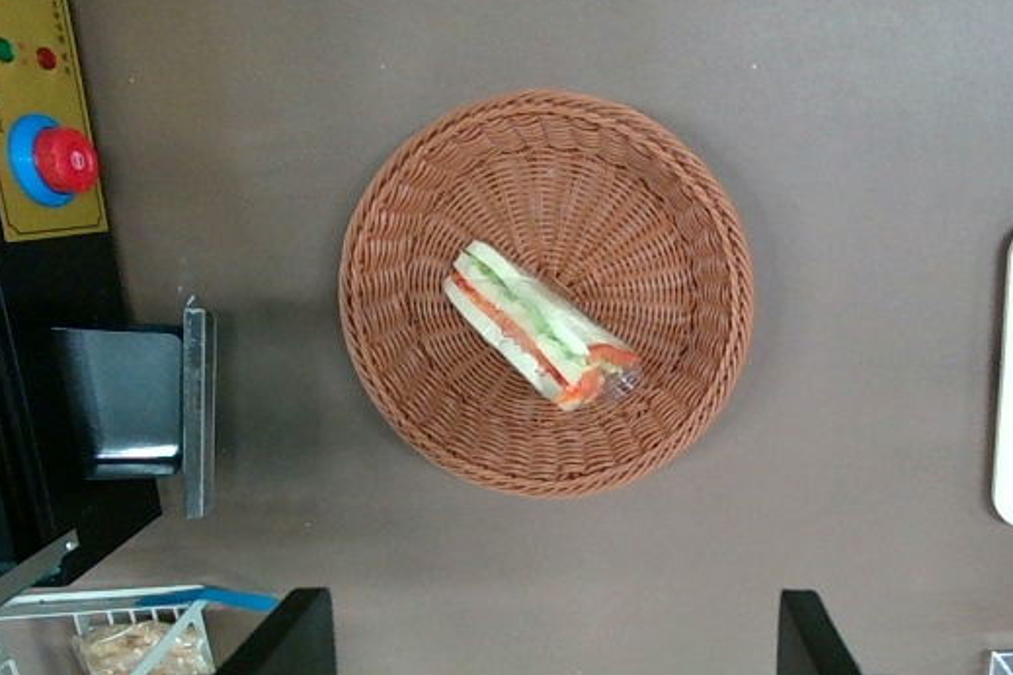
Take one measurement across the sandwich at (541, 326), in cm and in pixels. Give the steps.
True size ≈ 5.6 cm
Edges: (512, 366), (562, 299)
Size in pixels = sqrt((562 - 512)^2 + (366 - 299)^2) = 84 px
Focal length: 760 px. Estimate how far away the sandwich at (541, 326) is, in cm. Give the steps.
Depth = focal length * true size / size in pixels = 760 * 5.6 / 84 = 50.7 cm
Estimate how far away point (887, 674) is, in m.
0.690
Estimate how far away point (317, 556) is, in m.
0.654
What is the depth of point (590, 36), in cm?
53.8
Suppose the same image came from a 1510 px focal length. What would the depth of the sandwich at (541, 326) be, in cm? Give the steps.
Depth = focal length * true size / size in pixels = 1510 * 5.6 / 84 = 100.7 cm
